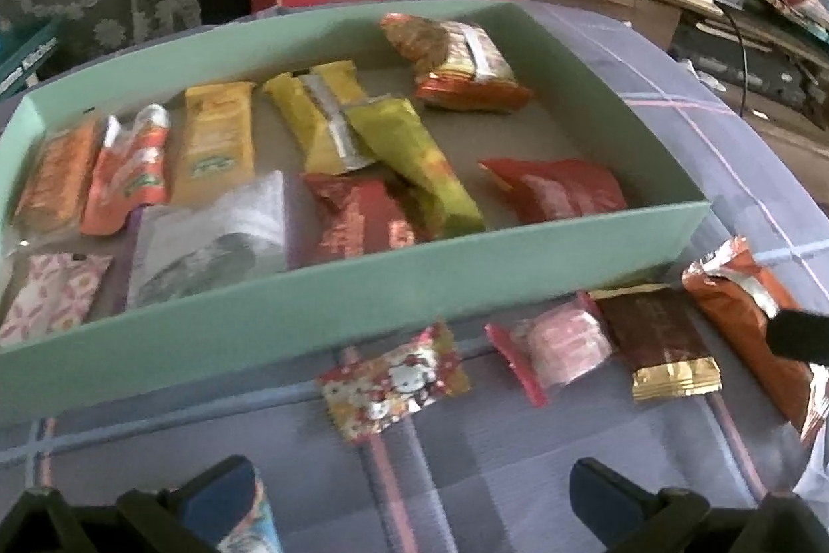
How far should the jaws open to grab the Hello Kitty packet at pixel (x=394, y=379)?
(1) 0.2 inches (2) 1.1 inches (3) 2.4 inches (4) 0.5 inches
2
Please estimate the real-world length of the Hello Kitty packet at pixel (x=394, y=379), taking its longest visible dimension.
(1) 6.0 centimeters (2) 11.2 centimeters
1
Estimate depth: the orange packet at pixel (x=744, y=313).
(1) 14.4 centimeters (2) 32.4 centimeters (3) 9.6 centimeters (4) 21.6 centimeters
4
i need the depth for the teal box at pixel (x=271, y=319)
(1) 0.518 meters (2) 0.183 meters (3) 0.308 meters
2
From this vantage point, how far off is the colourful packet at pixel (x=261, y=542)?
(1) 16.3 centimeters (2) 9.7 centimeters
1
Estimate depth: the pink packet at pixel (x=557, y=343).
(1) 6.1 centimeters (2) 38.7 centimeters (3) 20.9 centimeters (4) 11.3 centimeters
3
